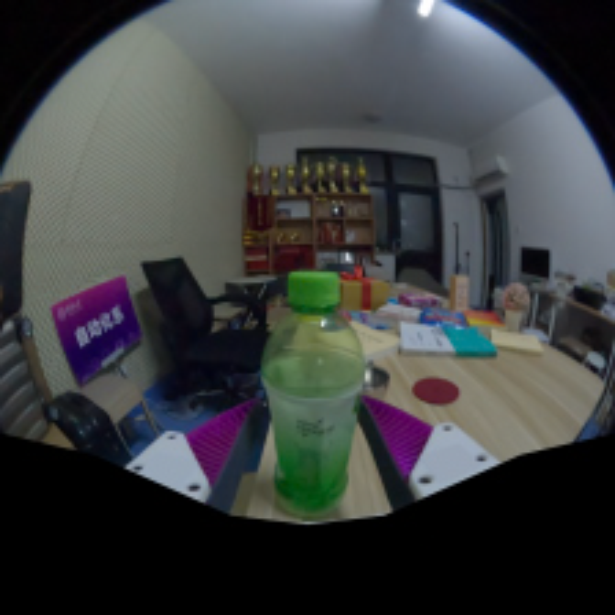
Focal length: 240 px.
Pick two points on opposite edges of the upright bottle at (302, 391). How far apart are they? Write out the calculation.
True size ≈ 5.3 cm
Opposite edges: (267, 391), (361, 391)
Apparent size = 361 - 267 = 94 px
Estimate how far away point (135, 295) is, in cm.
121.6
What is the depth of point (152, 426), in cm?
85.2
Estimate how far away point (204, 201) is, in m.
1.976
